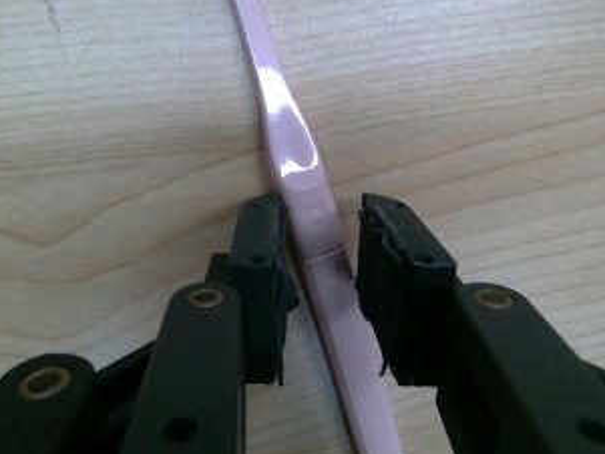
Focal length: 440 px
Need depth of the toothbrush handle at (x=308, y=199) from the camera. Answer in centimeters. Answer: 9.5
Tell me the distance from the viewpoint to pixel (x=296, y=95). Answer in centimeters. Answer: 10.4
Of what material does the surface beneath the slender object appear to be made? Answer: Wood or a wood-grain laminate
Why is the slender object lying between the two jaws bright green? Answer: The slender object is not bright green; it is pale pink.
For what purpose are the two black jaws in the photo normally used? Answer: Gripping and holding objects
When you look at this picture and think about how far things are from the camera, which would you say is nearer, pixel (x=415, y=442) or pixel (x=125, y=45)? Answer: pixel (x=125, y=45)
